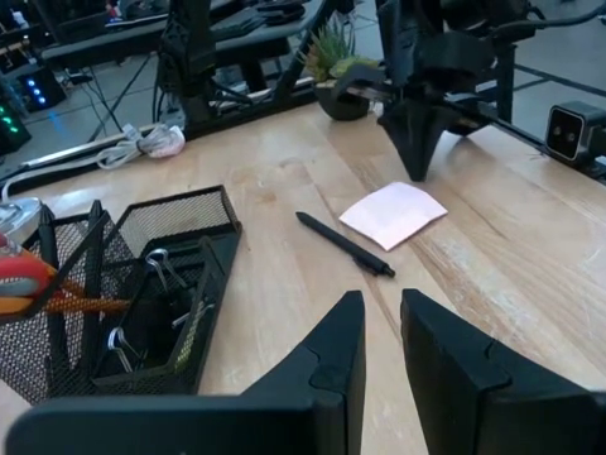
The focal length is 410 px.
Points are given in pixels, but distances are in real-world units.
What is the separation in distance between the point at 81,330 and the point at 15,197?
53.4 cm

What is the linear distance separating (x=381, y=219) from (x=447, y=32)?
20.2cm

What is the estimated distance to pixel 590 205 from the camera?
324 mm

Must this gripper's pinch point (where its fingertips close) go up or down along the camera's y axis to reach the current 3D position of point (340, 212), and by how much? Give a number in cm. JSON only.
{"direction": "up", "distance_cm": 3.5}

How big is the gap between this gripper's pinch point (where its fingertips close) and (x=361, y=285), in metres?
0.216

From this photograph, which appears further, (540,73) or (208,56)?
(540,73)

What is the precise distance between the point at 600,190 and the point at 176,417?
1.343 feet

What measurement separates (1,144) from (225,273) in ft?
16.912

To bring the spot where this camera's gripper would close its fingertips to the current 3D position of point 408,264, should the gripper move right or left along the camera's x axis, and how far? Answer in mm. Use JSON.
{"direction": "right", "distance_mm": 66}

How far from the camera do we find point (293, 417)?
0.116 ft

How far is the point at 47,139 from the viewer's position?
462.6 cm

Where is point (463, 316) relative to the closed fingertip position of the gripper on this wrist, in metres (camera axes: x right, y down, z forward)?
(0.089, 0.040, 0.160)

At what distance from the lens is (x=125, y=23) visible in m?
1.220

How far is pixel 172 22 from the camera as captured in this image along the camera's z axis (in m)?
0.630

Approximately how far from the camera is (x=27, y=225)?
525 millimetres

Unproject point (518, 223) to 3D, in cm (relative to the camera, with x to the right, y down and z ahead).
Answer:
(18.2, -0.4, 33.0)

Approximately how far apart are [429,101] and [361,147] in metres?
0.135

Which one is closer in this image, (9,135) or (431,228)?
(431,228)

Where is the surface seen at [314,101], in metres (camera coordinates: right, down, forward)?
(0.023, -0.225, 0.734)

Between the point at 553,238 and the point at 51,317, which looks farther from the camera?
the point at 553,238

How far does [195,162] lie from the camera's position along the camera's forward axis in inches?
24.77

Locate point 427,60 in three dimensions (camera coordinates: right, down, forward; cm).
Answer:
(12.0, -16.1, 38.4)

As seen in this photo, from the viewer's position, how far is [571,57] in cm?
311.0

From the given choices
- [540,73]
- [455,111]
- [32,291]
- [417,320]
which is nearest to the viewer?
[417,320]

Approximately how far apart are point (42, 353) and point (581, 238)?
379 millimetres

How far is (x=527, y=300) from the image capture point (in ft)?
0.867

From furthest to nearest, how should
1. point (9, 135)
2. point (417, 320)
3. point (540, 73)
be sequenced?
point (9, 135) > point (540, 73) > point (417, 320)
